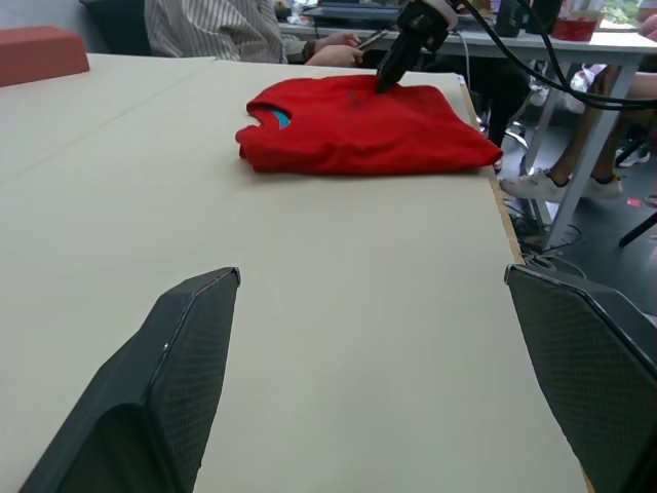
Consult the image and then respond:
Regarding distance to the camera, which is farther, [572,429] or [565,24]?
[565,24]

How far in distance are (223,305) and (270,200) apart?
0.712 ft

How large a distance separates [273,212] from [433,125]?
20.2cm

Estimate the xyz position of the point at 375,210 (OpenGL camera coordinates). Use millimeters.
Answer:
(33, 25, -289)

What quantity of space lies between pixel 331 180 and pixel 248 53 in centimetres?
74.2

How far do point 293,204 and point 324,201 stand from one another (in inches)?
0.93

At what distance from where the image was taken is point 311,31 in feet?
3.66

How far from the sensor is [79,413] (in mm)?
56

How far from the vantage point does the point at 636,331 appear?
0.06 metres

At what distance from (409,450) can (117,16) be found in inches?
40.00

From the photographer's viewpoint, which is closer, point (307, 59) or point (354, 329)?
point (354, 329)

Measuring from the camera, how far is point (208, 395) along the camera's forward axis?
7.7 centimetres

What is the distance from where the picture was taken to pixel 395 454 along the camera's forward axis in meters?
0.14

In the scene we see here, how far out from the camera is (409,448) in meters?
0.15

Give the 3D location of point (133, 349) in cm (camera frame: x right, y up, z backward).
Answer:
(-3.1, -1.6, -6.3)

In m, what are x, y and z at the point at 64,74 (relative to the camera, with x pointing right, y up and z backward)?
(-0.402, 0.259, -0.608)

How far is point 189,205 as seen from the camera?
298 mm

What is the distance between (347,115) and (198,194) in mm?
198

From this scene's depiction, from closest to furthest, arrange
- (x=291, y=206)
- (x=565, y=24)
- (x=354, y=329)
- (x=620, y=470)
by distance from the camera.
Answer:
(x=620, y=470), (x=354, y=329), (x=291, y=206), (x=565, y=24)

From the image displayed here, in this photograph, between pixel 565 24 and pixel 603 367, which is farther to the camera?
pixel 565 24

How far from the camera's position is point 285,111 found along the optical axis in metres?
0.45

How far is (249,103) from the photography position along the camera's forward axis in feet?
1.57

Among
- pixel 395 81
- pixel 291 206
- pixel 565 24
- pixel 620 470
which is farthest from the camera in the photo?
pixel 565 24
